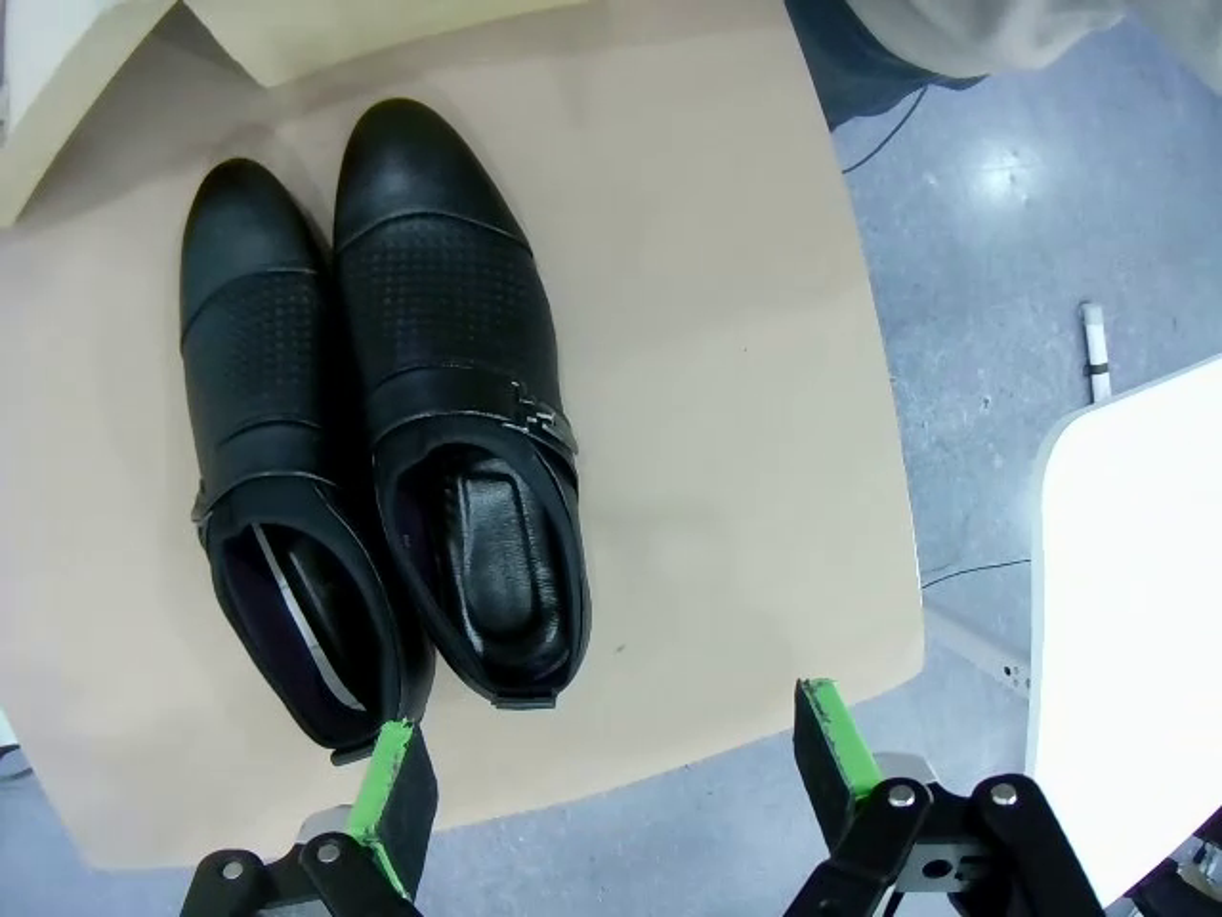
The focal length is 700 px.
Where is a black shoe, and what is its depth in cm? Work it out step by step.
Position in the image: (443, 297)
Edges: (367, 422), (558, 387)
Size in pixels = sqrt((558 - 367)^2 + (422 - 387)^2) = 194 px
True size ≈ 8.0 cm
Depth = focal length * true size / size in pixels = 700 * 8.0 / 194 = 28.9 cm
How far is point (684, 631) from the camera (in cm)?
35.0
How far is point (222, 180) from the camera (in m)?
0.28
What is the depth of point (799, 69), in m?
0.29
